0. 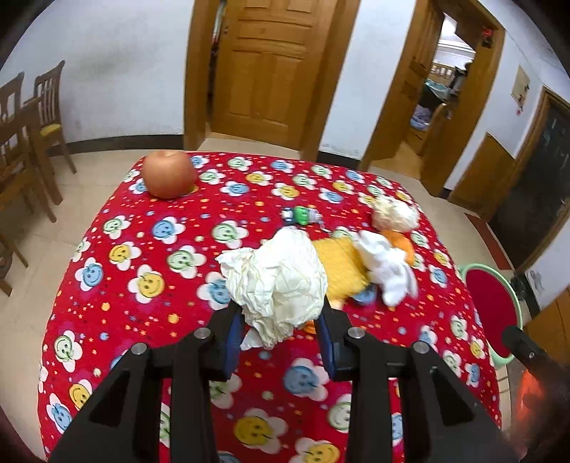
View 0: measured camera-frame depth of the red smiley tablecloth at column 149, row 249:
20.3 cm
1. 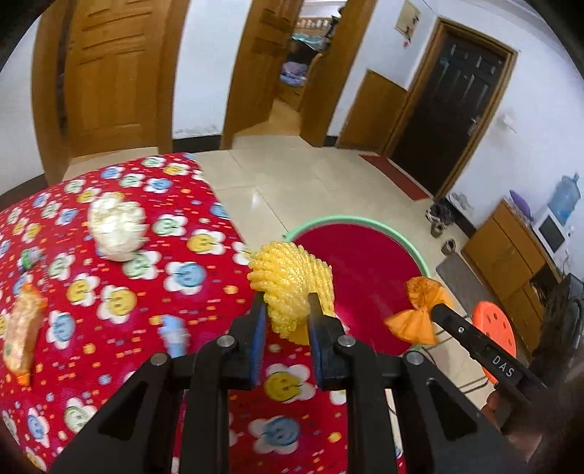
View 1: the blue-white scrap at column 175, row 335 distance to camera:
13.6 cm
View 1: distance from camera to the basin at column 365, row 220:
35.4 cm
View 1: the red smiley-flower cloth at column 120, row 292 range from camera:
15.9 cm
